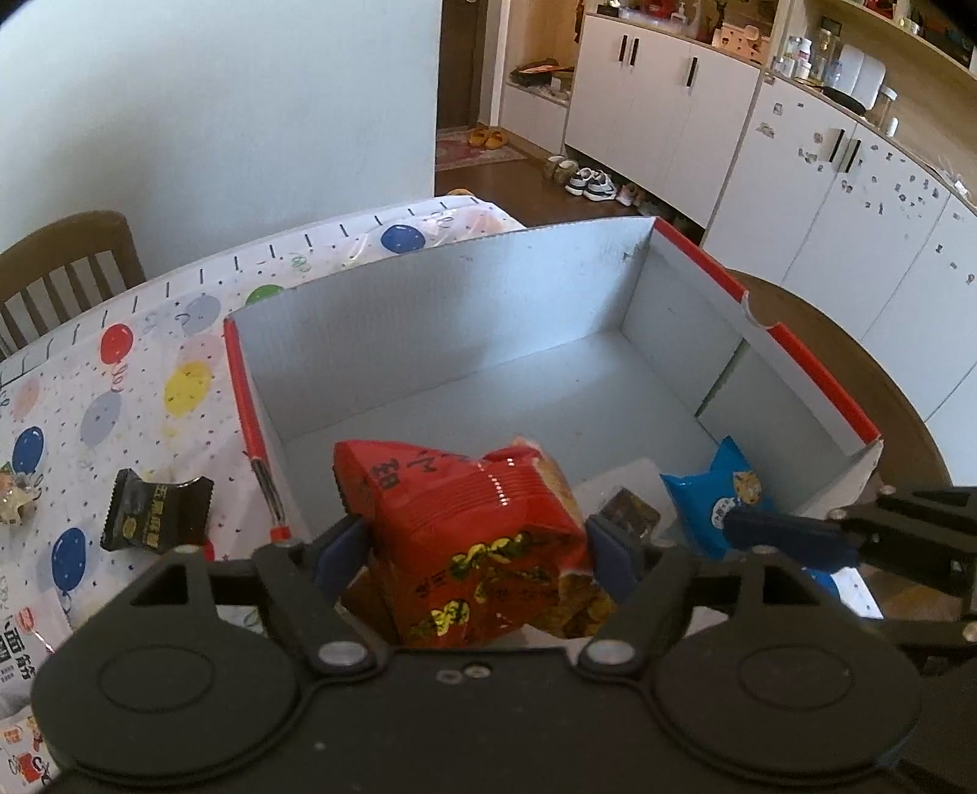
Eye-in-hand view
How wide is the orange foil snack packet at <480, 547> from the gripper's point of view?
Looks like 6.7 cm.

Looking at this photo, what's the depth of the orange foil snack packet at <480, 547>?
12.3 cm, roughly.

Determine whether the small snack at <157, 517> or the white cardboard box at <605, 340> is closer to the camera.
Pretty sure it's the small snack.

